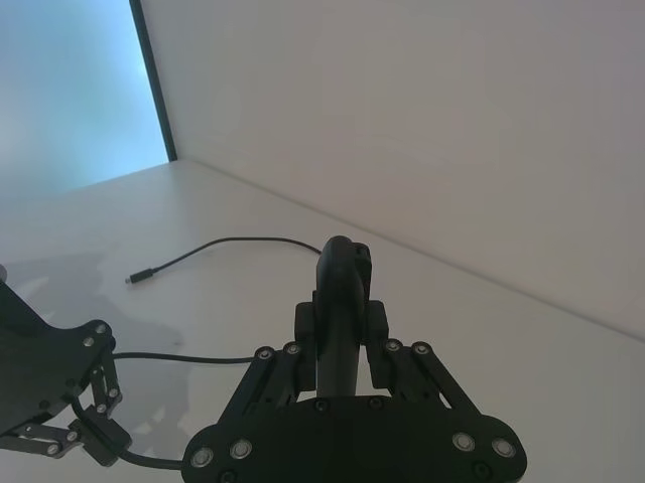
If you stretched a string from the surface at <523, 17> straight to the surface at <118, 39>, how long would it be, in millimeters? 843
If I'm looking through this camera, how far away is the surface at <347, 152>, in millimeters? 625
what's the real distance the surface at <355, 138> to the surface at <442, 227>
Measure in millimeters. 188
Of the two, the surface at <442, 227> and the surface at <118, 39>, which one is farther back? surface at <118, 39>
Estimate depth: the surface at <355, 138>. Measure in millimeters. 601
